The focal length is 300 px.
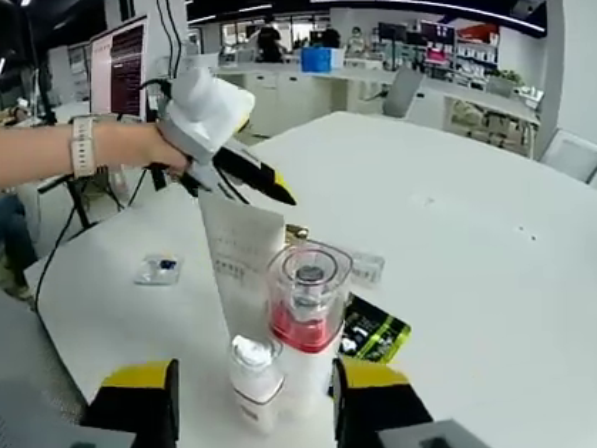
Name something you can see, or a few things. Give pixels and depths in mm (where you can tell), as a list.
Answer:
- small clear packet (157,271)
- small white bottle (258,381): 155 mm
- clear cap (304,301)

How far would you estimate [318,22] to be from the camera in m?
4.723

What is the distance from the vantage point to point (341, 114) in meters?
1.102

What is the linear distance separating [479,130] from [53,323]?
4.468 meters

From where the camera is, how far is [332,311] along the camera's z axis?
0.524 feet

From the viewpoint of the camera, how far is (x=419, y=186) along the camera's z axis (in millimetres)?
591

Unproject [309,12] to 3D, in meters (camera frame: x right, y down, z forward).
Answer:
(0.352, -3.932, 4.601)

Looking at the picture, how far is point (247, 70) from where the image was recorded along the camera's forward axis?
287.1 cm

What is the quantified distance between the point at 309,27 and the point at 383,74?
3.039 meters

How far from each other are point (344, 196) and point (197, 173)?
1.111ft

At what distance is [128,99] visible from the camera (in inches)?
19.92

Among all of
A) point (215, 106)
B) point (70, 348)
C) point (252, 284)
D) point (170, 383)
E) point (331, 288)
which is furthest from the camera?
point (70, 348)

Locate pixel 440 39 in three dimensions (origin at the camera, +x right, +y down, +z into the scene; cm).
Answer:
(235.3, -285.9, 369.6)

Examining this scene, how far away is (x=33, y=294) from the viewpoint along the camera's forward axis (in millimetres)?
313

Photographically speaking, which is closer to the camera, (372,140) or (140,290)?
(140,290)

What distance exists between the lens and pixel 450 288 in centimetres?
35.0

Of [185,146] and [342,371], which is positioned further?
[185,146]

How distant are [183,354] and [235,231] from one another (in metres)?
0.187
